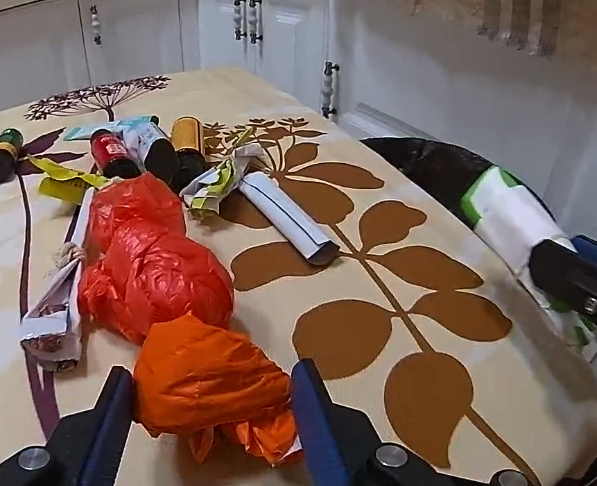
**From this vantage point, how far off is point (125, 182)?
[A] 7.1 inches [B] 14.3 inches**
[A]

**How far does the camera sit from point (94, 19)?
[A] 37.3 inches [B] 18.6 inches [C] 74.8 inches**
[A]

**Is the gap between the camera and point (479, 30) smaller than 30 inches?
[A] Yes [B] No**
[A]

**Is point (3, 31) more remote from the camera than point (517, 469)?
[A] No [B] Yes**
[B]

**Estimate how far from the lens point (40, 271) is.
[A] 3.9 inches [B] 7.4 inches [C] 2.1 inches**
[B]

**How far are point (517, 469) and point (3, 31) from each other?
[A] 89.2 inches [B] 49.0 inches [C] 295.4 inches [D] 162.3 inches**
[B]

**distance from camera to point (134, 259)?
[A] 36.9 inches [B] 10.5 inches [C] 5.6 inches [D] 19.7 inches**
[C]

